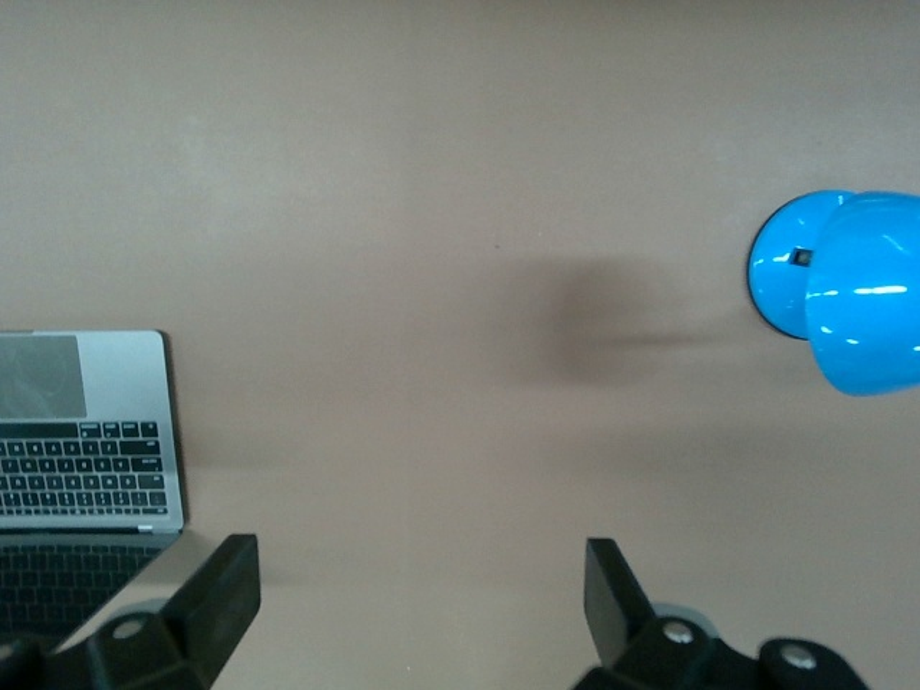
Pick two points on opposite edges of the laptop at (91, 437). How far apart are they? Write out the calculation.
Actual size ~ 25.9 cm
Edge pixels: (91, 615), (92, 332)
Size in pixels = sqrt((92 - 91)**2 + (615 - 332)**2) = 283 px
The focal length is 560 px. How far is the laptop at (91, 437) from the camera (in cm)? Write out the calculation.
Depth = focal length * actual size / size in pixels = 560 * 25.9 / 283 = 51.3 cm
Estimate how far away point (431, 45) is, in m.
0.504
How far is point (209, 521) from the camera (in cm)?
58.2
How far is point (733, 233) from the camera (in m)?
0.531
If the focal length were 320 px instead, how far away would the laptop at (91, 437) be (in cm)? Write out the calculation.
Depth = focal length * actual size / size in pixels = 320 * 25.9 / 283 = 29.3 cm
